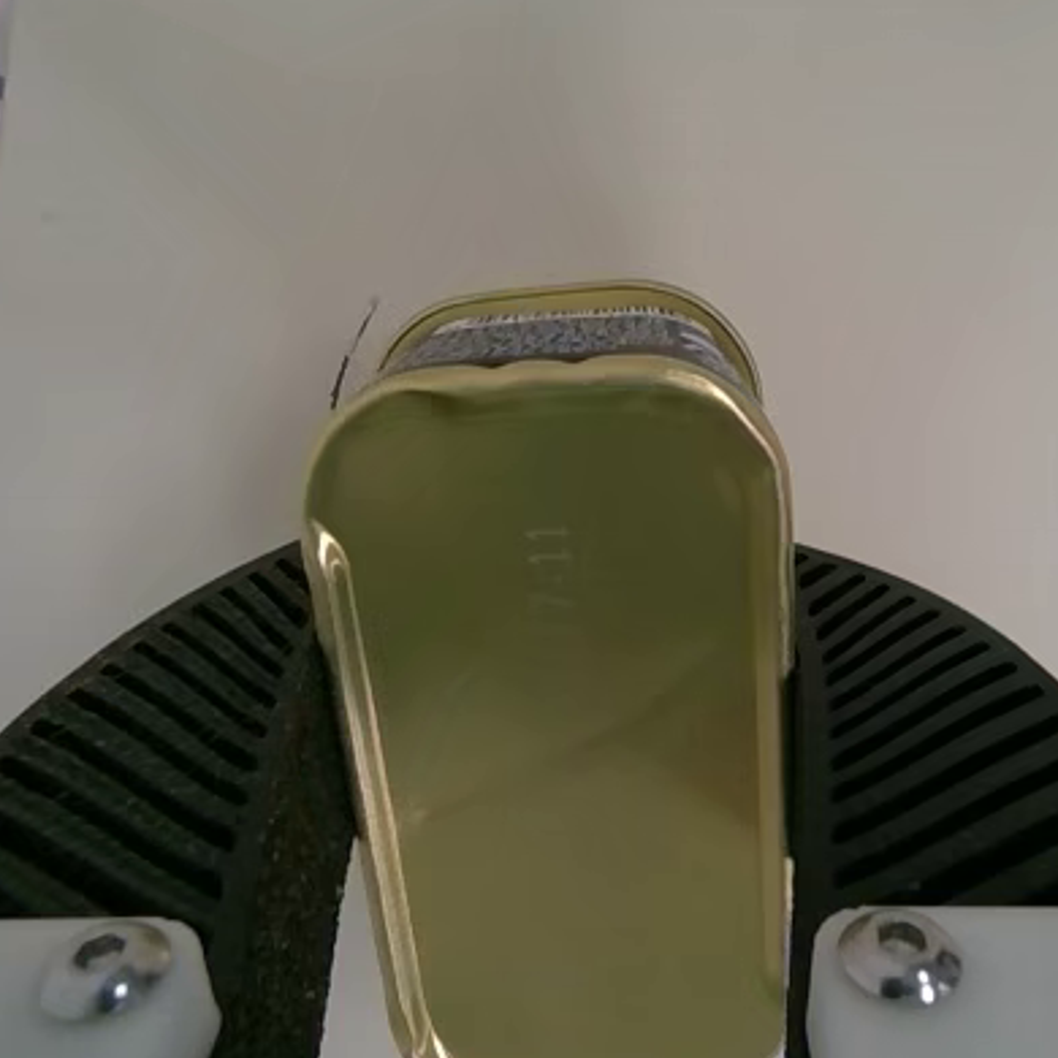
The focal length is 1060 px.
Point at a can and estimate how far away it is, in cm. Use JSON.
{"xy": [549, 524], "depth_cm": 10.4}
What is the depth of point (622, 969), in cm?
11.9
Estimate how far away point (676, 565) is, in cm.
10.5
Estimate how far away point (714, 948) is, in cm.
11.8
